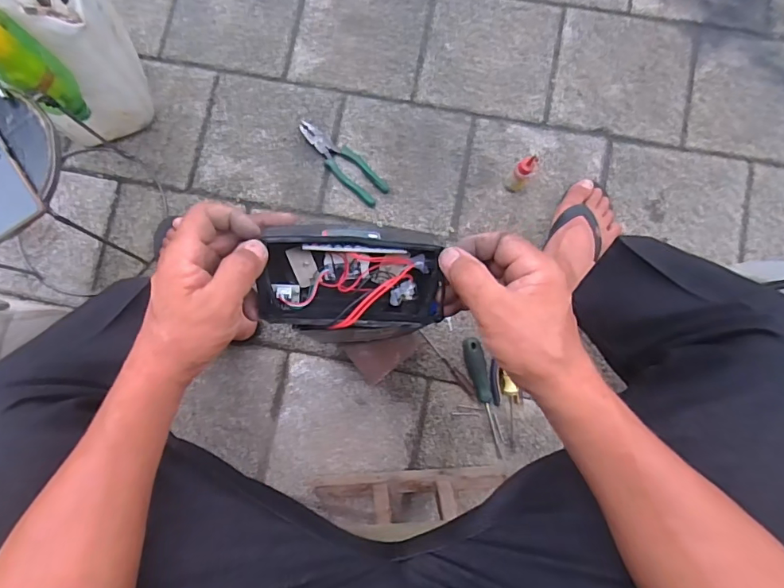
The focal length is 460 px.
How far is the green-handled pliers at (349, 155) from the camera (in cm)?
85.5
